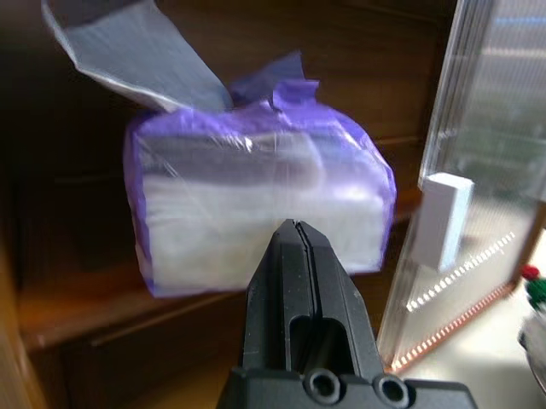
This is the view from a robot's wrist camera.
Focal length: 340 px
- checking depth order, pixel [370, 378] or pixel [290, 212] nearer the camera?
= pixel [370, 378]
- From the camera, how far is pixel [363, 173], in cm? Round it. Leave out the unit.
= 12
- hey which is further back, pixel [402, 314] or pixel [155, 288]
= pixel [402, 314]
